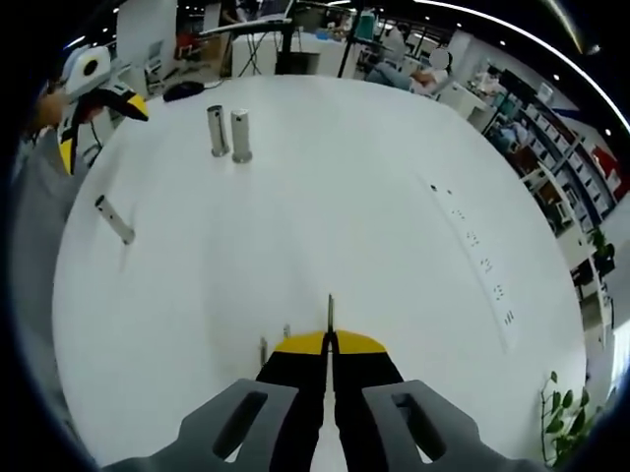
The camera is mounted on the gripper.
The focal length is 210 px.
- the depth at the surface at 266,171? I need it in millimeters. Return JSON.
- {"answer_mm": 223}
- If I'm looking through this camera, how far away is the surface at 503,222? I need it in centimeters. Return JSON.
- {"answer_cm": 28.8}
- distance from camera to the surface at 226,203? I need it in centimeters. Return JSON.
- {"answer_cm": 19.2}
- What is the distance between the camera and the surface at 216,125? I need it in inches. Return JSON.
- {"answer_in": 7.4}
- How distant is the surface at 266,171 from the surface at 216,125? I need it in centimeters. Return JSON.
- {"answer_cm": 8.6}
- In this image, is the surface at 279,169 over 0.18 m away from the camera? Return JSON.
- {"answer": true}
